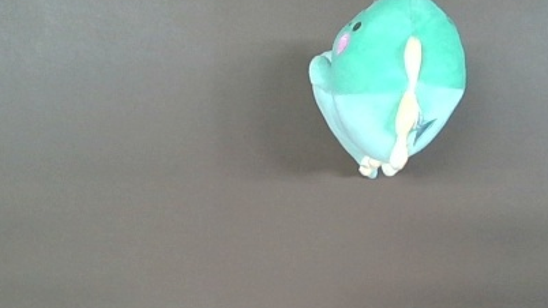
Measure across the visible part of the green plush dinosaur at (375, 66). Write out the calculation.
Physical span ~ 10.7 cm
Opposite edges: (340, 31), (440, 130)
Apparent span = sqrt((440 - 340)**2 + (130 - 31)**2) = 141 px
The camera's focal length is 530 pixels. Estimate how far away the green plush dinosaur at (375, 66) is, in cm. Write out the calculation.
Distance = focal length * physical span / apparent span = 530 * 10.7 / 141 = 40.2 cm
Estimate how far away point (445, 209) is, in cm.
57.8
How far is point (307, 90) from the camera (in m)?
0.55
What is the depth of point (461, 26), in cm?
53.6
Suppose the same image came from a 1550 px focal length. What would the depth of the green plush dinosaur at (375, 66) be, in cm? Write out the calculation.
Distance = focal length * physical span / apparent span = 1550 * 10.7 / 141 = 117.6 cm
